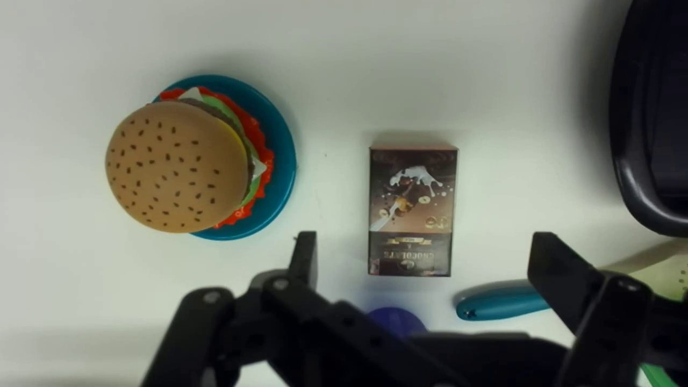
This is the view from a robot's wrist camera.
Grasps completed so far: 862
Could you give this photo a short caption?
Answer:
A toy burger on a teal plate sits beside a small brown box on a white table, seen from above a black gripper.
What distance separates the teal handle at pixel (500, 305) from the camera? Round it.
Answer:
24 cm
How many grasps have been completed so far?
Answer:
862 grasps
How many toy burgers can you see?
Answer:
Just one
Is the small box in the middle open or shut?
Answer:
Shut
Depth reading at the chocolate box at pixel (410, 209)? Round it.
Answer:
22 cm
